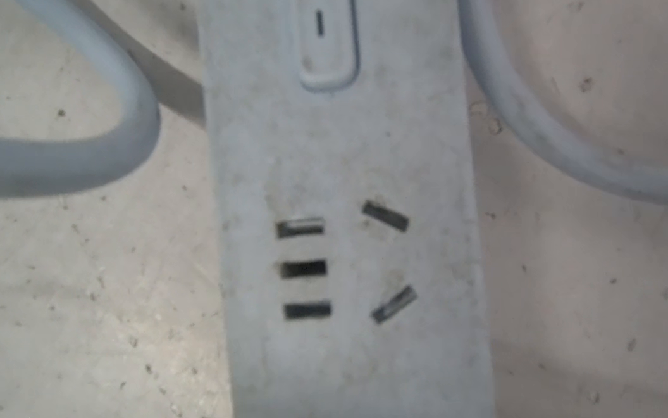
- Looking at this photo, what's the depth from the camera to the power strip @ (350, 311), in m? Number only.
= 0.074
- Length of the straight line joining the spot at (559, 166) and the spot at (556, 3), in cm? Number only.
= 3.4
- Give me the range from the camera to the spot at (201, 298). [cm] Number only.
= 10.1
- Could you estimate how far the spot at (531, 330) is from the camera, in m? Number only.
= 0.088
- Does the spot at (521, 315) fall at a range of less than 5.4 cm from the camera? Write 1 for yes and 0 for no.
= 0
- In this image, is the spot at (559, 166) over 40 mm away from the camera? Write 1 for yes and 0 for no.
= 1
